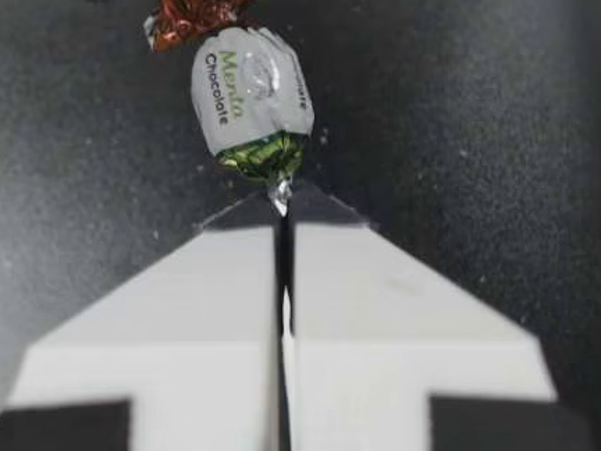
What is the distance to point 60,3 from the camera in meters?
0.37

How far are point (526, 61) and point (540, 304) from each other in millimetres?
99

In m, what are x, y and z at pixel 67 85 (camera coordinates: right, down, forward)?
(-0.095, -0.057, 0.358)

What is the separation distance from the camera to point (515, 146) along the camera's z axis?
1.127 ft

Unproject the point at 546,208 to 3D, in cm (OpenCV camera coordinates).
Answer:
(9.2, -0.7, 33.6)

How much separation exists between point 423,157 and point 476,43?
0.180 feet

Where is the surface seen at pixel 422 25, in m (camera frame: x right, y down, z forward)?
(0.049, -0.081, 0.361)

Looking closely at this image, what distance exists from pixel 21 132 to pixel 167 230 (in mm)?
74

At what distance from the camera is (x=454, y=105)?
0.35 meters

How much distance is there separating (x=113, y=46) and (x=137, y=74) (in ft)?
0.05

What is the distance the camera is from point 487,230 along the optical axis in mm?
334

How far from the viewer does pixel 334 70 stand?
0.36 meters

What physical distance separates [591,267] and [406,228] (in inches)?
2.71

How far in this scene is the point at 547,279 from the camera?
32.8cm

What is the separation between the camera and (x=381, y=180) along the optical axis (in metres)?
0.34

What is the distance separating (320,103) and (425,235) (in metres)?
0.07

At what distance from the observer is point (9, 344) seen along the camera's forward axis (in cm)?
32.7

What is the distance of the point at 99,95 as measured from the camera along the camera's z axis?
0.36 metres
